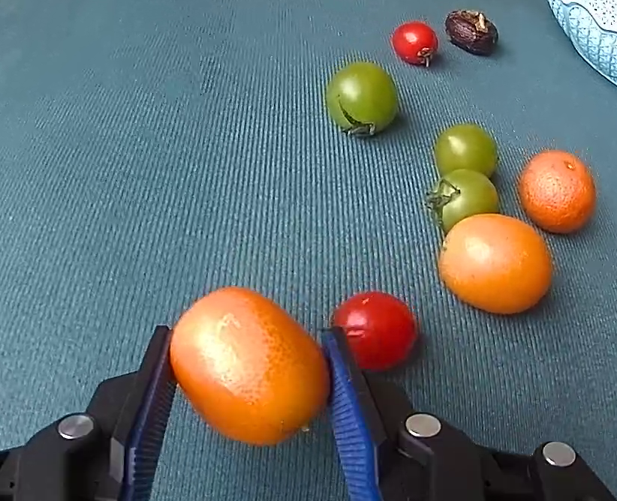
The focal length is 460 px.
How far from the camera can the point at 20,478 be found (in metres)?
0.056

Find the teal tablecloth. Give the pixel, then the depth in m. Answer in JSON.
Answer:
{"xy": [71, 184], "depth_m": 0.184}

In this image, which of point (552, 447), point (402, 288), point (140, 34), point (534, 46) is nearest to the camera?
point (552, 447)

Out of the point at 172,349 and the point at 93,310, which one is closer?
the point at 172,349

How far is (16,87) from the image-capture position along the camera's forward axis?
217 mm

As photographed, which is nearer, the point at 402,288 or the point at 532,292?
the point at 532,292

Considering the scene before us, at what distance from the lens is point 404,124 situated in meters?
0.236

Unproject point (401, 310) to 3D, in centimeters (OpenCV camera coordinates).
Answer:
(3.1, 2.0, 15.1)

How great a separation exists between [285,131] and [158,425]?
0.164 m

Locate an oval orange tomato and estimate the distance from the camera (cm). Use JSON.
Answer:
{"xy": [249, 365], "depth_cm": 9.8}

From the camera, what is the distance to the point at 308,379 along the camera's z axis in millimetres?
100

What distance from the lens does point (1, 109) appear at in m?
0.206

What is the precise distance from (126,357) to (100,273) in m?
0.036

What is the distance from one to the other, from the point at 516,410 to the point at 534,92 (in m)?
0.223

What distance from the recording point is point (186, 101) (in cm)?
22.3

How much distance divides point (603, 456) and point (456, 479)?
0.436 feet

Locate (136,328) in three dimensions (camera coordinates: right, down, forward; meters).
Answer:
(-0.060, 0.028, 0.152)

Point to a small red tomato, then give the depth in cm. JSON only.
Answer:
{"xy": [375, 330], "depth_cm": 14.4}

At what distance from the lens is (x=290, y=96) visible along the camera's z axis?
237 mm

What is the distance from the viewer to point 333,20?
297 mm
